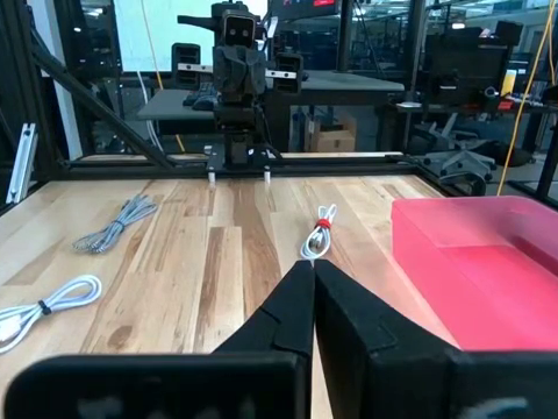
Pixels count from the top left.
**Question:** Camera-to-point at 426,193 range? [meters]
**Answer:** The camera is 0.689 meters from the point at 426,193.

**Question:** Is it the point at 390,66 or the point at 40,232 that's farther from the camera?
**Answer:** I'd go with the point at 390,66.

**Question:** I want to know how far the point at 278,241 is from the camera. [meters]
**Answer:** Maybe 0.508 meters.

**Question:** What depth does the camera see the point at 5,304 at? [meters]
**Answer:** Roughly 0.369 meters.

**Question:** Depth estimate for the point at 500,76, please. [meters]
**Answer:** I'd estimate 2.226 meters.

